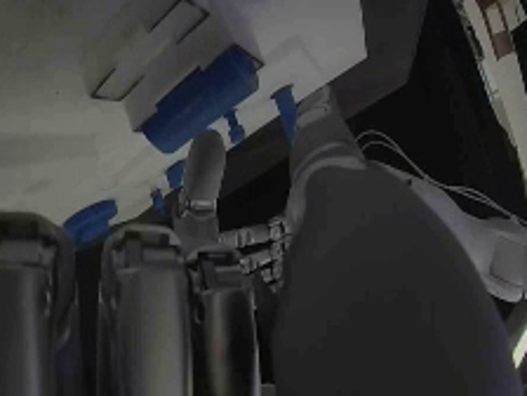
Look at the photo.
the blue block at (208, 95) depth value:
13.9 cm
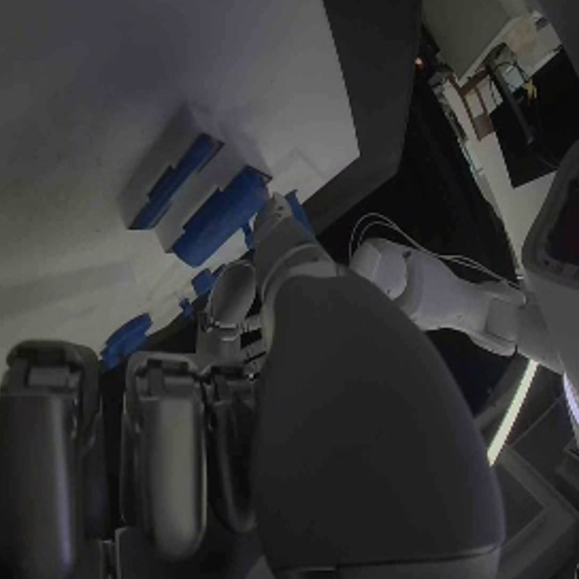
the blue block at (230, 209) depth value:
14.7 cm
